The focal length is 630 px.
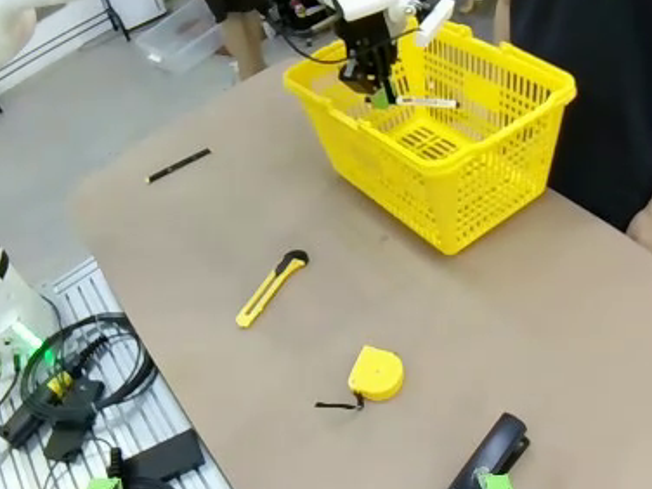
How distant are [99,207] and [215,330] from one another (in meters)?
0.426

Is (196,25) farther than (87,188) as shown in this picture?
Yes

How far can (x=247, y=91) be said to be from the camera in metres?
1.284

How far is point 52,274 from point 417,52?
1988 millimetres

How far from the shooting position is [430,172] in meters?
0.686

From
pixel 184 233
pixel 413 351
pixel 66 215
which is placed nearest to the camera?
pixel 413 351

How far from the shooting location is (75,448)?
0.905 metres

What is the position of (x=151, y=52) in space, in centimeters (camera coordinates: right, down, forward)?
(-104.4, -118.2, 362.7)

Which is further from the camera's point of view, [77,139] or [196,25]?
[196,25]

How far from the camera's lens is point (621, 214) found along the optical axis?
970 mm

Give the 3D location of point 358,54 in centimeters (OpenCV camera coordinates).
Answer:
(3.9, -22.4, 72.1)

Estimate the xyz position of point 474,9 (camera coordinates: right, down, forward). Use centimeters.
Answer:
(83.2, -131.9, 330.3)

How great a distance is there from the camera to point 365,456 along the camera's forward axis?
0.658 metres

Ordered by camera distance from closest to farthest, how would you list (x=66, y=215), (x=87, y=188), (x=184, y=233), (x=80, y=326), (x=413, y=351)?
(x=413, y=351) → (x=184, y=233) → (x=80, y=326) → (x=87, y=188) → (x=66, y=215)

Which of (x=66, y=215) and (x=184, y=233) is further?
(x=66, y=215)

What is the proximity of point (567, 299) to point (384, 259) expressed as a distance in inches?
10.02

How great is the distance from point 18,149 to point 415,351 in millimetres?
3270

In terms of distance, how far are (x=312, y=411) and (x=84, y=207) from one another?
0.662 meters

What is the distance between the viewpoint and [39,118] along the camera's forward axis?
11.613 ft

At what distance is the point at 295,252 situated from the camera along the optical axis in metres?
0.887

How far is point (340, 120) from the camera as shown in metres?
0.807

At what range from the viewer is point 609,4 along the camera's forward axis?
2.536 feet

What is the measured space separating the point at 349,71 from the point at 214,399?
0.437 meters
